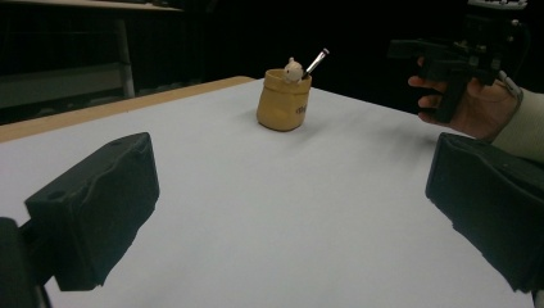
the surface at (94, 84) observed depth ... 1623 mm
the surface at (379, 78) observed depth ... 793 mm
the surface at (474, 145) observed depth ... 77 mm
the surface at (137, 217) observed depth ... 77 mm
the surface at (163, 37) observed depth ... 2085 mm
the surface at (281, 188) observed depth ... 301 mm
